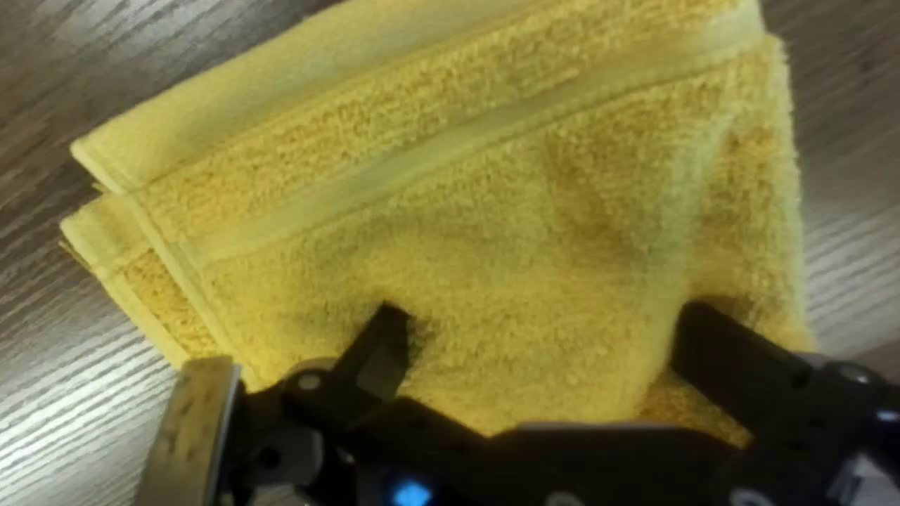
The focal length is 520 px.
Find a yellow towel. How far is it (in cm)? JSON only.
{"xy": [501, 164], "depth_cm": 12.5}
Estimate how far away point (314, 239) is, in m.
0.13
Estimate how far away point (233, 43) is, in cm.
12.7
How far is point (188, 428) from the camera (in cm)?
9.0
